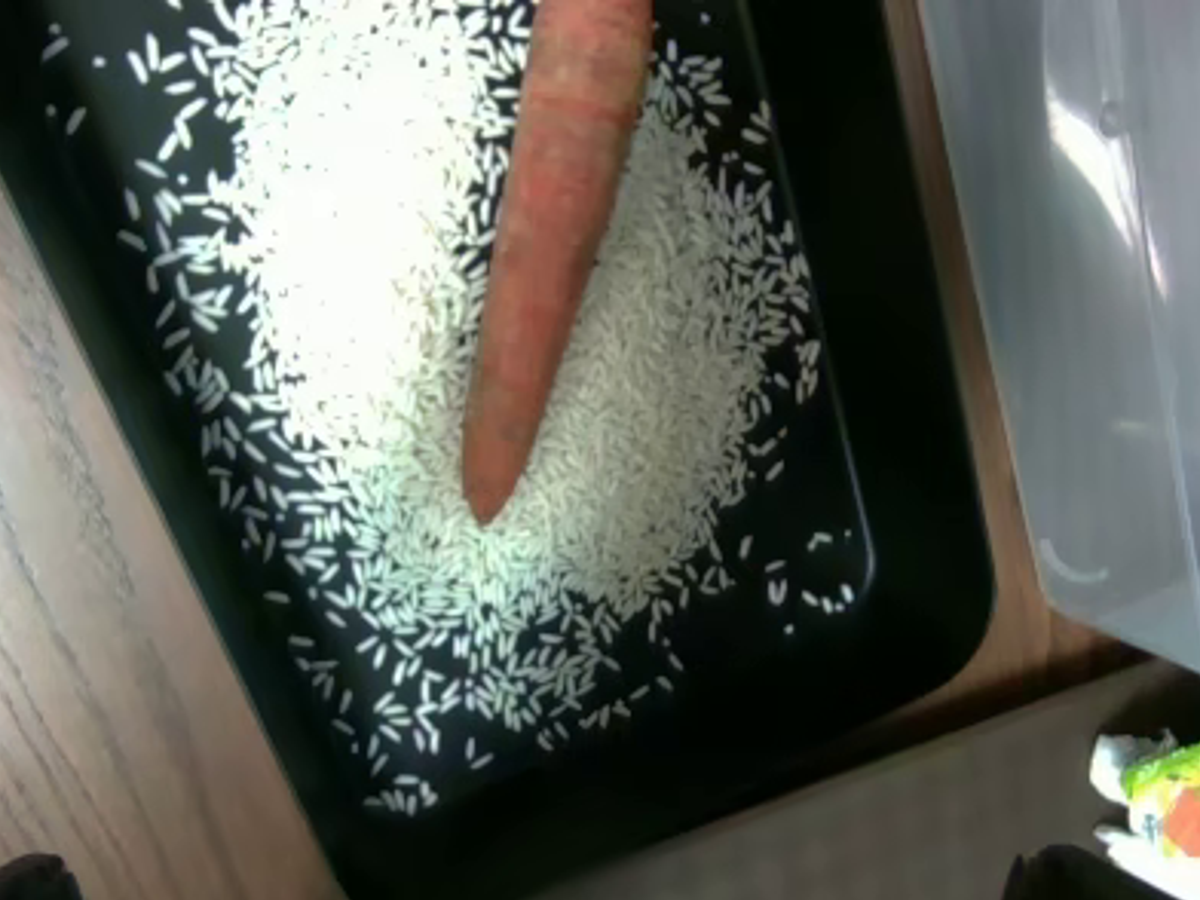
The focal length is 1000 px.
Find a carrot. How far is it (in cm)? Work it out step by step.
Location: (583, 87)
Edges: (496, 247), (592, 266)
Size in the image = √((592 − 496)² + (266 − 247)²) = 98 px
Real size ≈ 2.3 cm
Distance from the camera = focal length × real size ÷ size in the image = 1000 × 2.3 ÷ 98 = 23.5 cm
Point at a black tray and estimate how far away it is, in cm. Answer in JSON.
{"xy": [748, 736], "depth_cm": 28.7}
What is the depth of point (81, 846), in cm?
25.4
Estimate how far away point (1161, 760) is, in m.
0.326
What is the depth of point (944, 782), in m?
0.332
